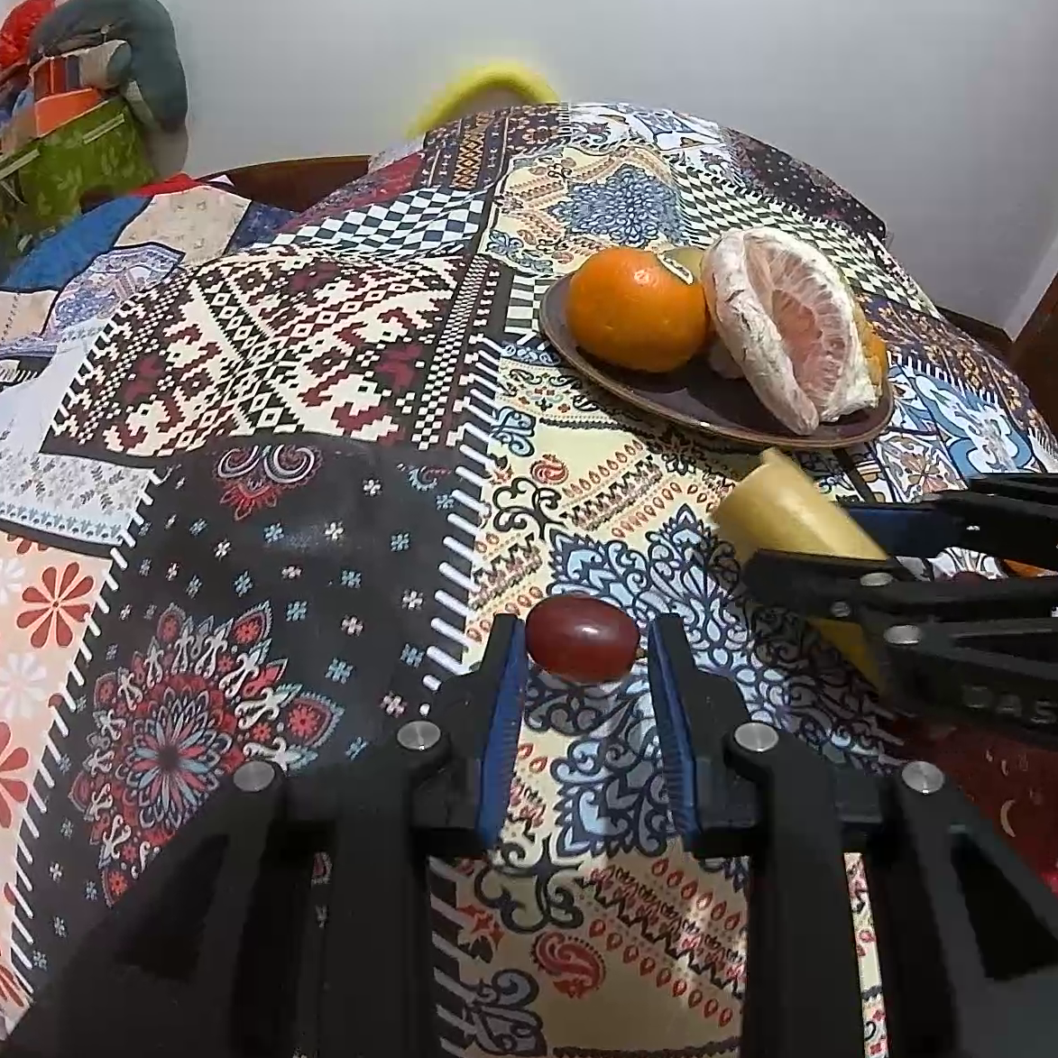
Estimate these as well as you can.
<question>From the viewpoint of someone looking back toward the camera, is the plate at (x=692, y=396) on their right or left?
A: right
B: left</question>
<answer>B: left</answer>
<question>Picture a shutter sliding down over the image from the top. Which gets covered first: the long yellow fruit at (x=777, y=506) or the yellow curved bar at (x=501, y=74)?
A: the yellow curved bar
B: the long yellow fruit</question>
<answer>A: the yellow curved bar</answer>
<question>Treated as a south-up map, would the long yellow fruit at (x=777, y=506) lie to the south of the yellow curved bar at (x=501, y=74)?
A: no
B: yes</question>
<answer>A: no</answer>
